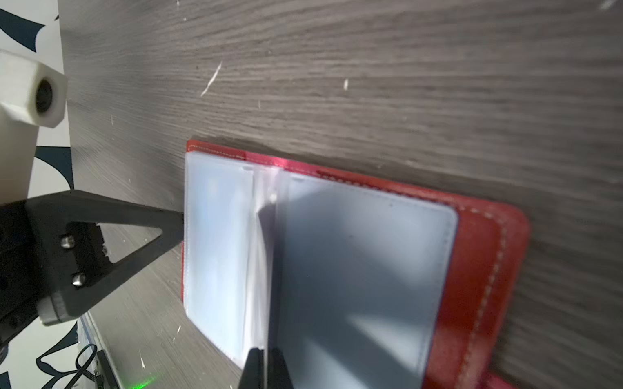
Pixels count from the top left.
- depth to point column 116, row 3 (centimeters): 22.0
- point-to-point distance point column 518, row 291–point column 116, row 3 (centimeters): 31.6
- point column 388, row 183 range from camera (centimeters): 8.7
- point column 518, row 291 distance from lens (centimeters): 7.2
